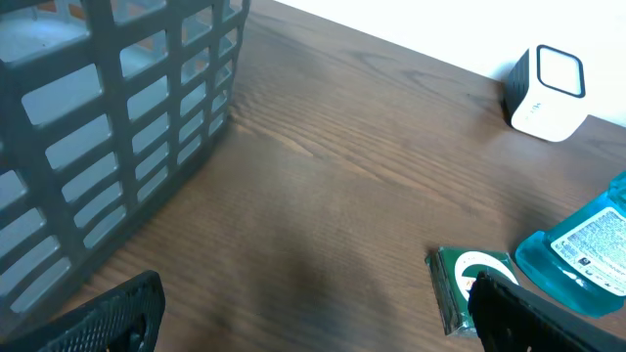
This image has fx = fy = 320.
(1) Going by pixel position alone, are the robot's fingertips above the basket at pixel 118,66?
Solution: no
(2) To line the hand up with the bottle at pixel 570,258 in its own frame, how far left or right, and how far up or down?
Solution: 20.4 centimeters to the right / 9.7 centimeters down
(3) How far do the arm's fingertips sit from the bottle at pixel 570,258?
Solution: roughly 25.9 centimeters
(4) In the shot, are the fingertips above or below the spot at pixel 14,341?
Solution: above
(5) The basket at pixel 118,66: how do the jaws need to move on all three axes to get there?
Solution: 7.3 centimeters to the left / 5.7 centimeters up / 5.4 centimeters forward
